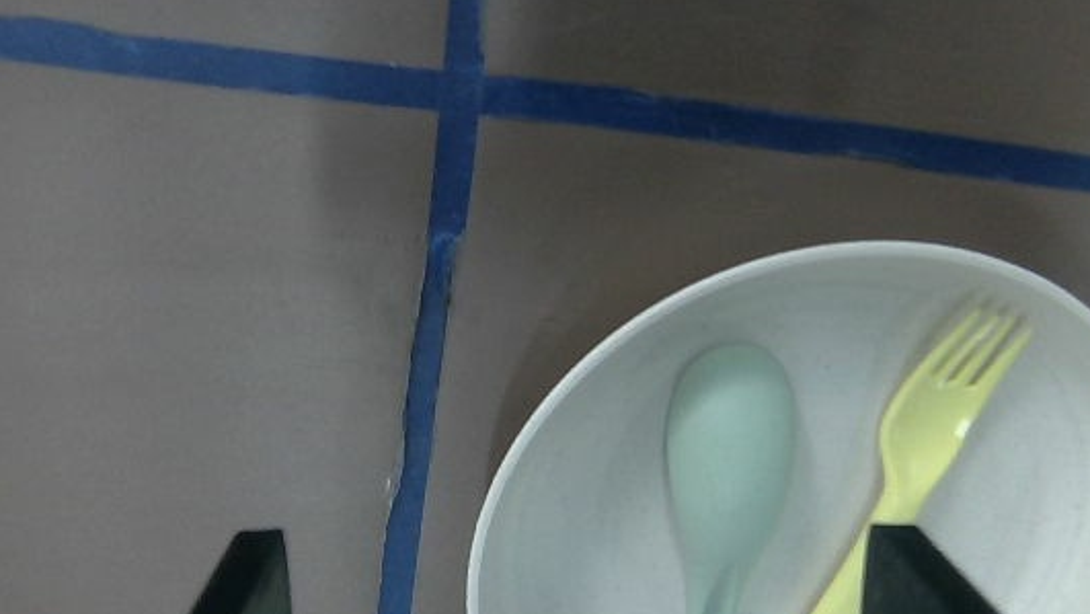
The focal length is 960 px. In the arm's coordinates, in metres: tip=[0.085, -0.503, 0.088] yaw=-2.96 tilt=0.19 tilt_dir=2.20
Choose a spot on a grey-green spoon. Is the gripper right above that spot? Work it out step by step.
Grey-green spoon: at (731, 417)
Going straight down, the gripper lands at: (523, 314)
Gap right in the image ≈ 0.053 m
Gap up in the image ≈ -0.025 m
Image right, in the arm's axes = (cos(yaw), sin(yaw)) = (cos(-2.96), sin(-2.96)) = (-0.984, -0.181)
Image up, in the arm's axes = (-sin(yaw), cos(yaw)) = (0.181, -0.984)
Move = gap right · image right + gap up · image up = 0.053 · (-0.984, -0.181) + (-0.025) · (0.181, -0.984) = (-0.057, 0.015) m
Goal = tip + move = (0.085, -0.503) + (-0.057, 0.015) = (0.028, -0.488) m
Distance to move = √((-0.057)² + 0.015²) = 0.059 m
Lined up (within 0.02 m)? 0.059 ≥ 0.02, so no
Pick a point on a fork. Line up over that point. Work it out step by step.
Fork: at (937, 403)
Going straight down, the gripper lands at: (523, 314)
Gap right in the image ≈ 0.112 m
Gap up in the image ≈ -0.027 m
Image right, in the arm's axes = (cos(yaw), sin(yaw)) = (cos(-2.96), sin(-2.96)) = (-0.984, -0.181)
Image up, in the arm's axes = (-sin(yaw), cos(yaw)) = (0.181, -0.984)
Move = gap right · image right + gap up · image up = 0.112 · (-0.984, -0.181) + (-0.027) · (0.181, -0.984) = (-0.115, 0.006) m
Goal = tip + move = (0.085, -0.503) + (-0.115, 0.006) = (-0.030, -0.497) m
Distance to move = √((-0.115)² + 0.006²) = 0.115 m
Lined up before the move (within 0.02 m)? 0.115 ≥ 0.02, so no
